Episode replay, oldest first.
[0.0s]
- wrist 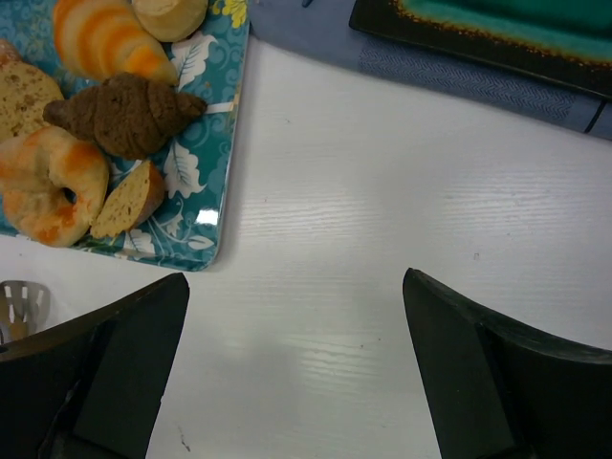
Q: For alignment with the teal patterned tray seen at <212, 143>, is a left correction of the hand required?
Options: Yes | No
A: Yes
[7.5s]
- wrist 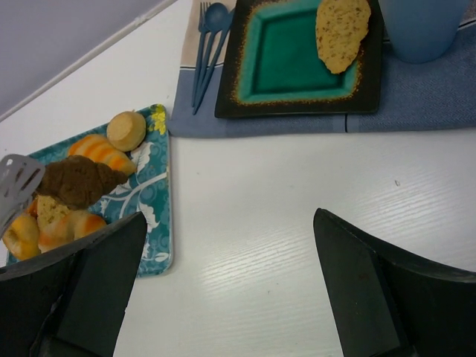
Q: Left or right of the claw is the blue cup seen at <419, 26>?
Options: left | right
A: right
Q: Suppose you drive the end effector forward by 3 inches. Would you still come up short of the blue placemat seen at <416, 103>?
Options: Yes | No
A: Yes
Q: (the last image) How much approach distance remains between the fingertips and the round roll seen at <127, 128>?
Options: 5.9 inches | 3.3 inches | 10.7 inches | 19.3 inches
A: 10.7 inches
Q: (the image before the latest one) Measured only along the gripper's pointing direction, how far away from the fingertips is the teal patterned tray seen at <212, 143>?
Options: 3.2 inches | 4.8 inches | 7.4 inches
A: 7.4 inches
